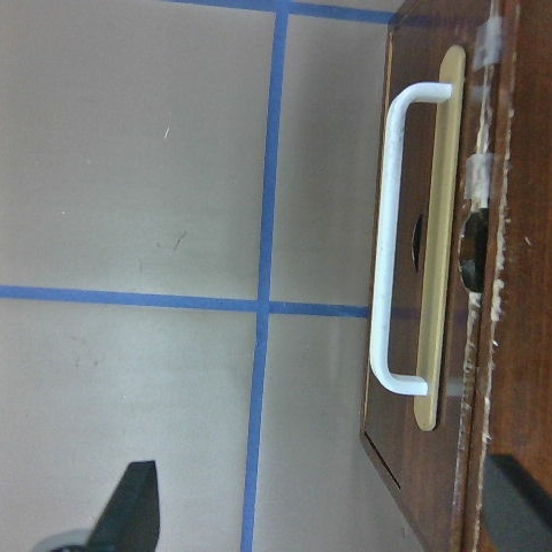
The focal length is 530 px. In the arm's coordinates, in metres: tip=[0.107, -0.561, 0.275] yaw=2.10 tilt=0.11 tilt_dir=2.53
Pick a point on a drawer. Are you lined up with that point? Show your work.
Drawer: pixel (392, 443)
Going straight down, the gripper lands at: (257, 325)
Error right in the picture: about 0.085 m
Error up in the picture: about -0.071 m
Picture right, in the arm's axes = (cos(yaw), sin(yaw)) = (cos(2.10), sin(2.10)) = (-0.505, 0.863)
Picture up, in the arm's axes = (-sin(yaw), cos(yaw)) = (-0.863, -0.505)
Move = error right * picture right + error up * picture up = 0.085 * (-0.505, 0.863) + (-0.071) * (-0.863, -0.505) = (0.018, 0.109) m
Goal = tip + move = (0.107, -0.561) + (0.018, 0.109) = (0.125, -0.452) m
Length of the move = sqrt(0.018^2 + 0.109^2) = 0.110 m
Lined up (within 0.02 m)? 0.110 >= 0.02, so no
